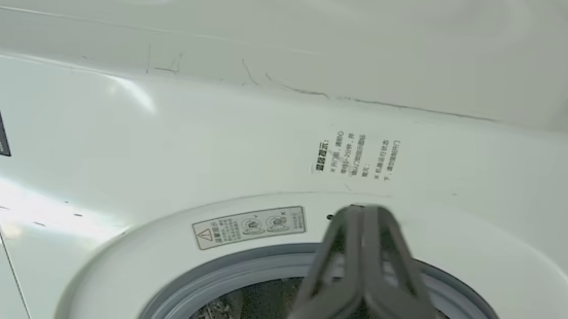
What's the z-distance of the point at x=355, y=39 from the camera?
Roughly 355 millimeters
I need to know which is nearer the camera, the point at x=210, y=188 or the point at x=177, y=279.
The point at x=210, y=188
How far is the point at x=462, y=215 from where the picture was taken?
Roughly 317 millimeters
Quick sanity check: the point at x=299, y=180 more than 200 millimeters out from the camera? Write 1 for yes and 0 for no.
1
Distance between the point at x=415, y=217 and the point at x=177, y=279 please
Roughly 192 millimeters
